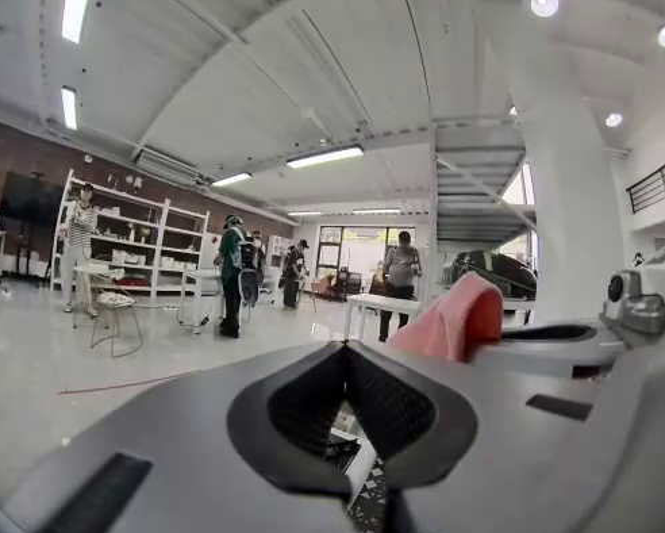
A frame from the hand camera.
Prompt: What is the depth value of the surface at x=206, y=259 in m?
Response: approx. 4.31 m

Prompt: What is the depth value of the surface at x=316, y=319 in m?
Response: approx. 3.98 m

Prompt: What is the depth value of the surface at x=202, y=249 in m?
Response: approx. 4.19 m

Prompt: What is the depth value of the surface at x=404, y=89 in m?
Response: approx. 1.51 m

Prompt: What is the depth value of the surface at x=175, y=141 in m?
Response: approx. 2.62 m

